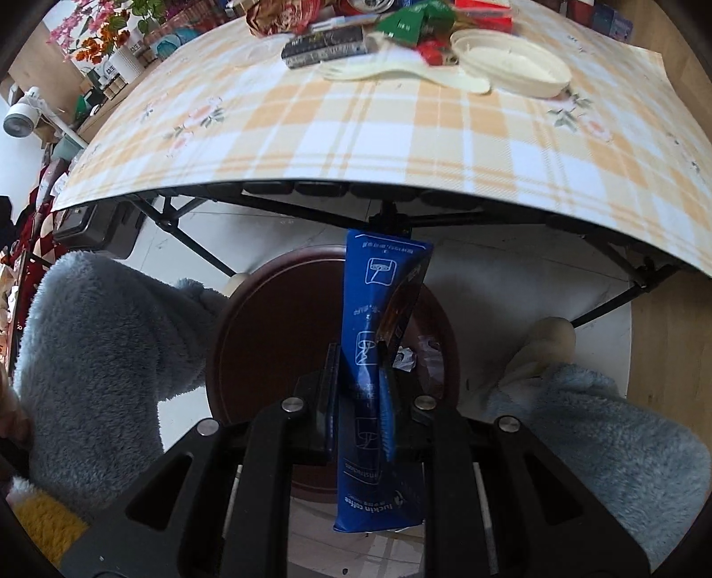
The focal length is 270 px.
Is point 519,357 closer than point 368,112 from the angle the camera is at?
No

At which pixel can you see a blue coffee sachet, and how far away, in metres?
(381, 284), 0.112 metres

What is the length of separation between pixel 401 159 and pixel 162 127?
0.791 feet

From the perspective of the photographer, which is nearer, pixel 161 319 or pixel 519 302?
pixel 161 319

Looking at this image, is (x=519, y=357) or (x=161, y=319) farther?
(x=519, y=357)

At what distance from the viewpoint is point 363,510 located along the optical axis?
76mm

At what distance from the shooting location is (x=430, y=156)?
110mm

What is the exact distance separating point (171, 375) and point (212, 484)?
0.295 meters

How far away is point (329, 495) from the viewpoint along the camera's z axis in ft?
0.642

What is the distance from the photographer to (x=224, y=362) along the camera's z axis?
0.902ft

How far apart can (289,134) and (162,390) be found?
0.306m

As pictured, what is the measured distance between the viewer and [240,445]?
0.204 feet

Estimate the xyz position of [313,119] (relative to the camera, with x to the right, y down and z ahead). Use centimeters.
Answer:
(-2.5, -9.3, 13.3)

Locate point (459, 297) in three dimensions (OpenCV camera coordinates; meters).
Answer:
(0.228, 0.028, 0.578)

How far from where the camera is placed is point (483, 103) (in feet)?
0.390

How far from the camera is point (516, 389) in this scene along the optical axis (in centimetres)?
32.4

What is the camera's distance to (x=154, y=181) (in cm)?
15.0

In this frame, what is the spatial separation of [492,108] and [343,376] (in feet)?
0.517
